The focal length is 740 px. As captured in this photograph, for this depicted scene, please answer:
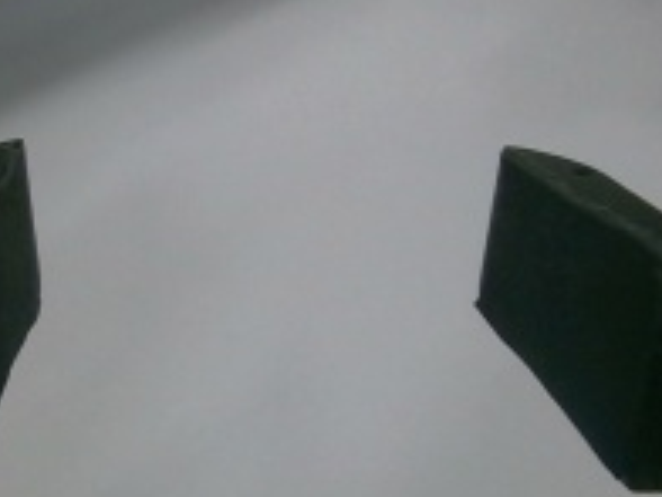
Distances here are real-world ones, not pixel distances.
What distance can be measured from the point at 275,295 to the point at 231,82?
3.29 inches

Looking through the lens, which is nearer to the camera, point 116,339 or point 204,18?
point 116,339

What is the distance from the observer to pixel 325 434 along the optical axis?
0.221m

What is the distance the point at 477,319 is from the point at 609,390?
0.540 ft

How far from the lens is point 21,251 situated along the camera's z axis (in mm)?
95

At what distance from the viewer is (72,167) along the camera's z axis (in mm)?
229

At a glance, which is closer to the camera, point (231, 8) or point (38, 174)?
point (38, 174)

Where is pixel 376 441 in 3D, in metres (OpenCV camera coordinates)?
(0.012, 0.057, 0.225)

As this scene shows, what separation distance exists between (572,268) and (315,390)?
0.456 feet

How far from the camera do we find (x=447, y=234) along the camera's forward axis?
26.7cm

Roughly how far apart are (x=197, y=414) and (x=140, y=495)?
0.090 ft

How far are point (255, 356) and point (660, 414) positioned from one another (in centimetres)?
14.9

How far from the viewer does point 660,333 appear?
0.085m

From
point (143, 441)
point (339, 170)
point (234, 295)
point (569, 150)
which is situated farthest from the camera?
point (569, 150)

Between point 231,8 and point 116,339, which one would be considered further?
point 231,8

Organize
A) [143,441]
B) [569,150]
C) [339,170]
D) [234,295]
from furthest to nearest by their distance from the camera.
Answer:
[569,150]
[339,170]
[234,295]
[143,441]

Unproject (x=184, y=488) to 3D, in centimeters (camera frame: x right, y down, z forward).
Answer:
(-4.1, 6.6, 20.0)

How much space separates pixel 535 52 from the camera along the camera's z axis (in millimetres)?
324

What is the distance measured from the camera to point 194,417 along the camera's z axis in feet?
0.685

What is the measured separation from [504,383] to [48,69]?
185mm

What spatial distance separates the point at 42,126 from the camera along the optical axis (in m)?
0.231

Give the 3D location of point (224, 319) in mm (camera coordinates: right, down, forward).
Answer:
(-33, 22, 225)

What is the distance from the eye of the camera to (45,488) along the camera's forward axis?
0.613 feet
